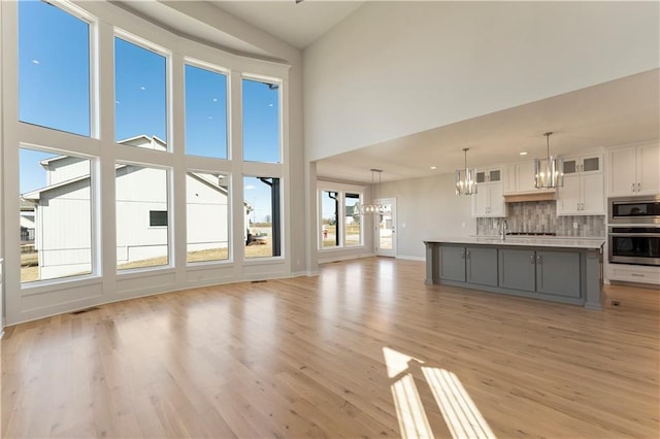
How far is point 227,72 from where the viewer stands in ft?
20.6

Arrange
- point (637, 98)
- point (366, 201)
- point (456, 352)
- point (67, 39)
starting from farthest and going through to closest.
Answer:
point (366, 201) → point (67, 39) → point (637, 98) → point (456, 352)

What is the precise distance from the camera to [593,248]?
3969 mm

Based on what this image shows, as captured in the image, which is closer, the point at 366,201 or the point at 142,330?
the point at 142,330

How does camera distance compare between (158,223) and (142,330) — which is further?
(158,223)

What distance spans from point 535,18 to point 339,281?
16.8 ft

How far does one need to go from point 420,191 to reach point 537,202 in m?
3.38

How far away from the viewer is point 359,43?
5.61 m

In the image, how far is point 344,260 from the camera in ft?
32.3

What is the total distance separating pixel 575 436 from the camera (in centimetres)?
168

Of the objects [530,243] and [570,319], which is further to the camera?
[530,243]

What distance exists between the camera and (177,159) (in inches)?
222

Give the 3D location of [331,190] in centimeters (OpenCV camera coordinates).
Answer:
(5, -99, 984)

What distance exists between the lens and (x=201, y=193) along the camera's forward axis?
606cm

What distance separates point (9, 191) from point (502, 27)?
21.7 ft

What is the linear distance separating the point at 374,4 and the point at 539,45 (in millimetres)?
3140

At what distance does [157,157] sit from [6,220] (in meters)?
2.22

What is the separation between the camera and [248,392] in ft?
7.13

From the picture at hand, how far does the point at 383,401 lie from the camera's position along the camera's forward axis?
204cm

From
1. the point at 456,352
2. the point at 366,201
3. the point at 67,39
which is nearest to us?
the point at 456,352

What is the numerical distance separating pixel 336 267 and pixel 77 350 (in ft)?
19.7

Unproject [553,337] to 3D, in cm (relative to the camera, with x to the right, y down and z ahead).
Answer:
(237, 126, 311)

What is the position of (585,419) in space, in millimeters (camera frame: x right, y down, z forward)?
(1588, 1248, 1822)
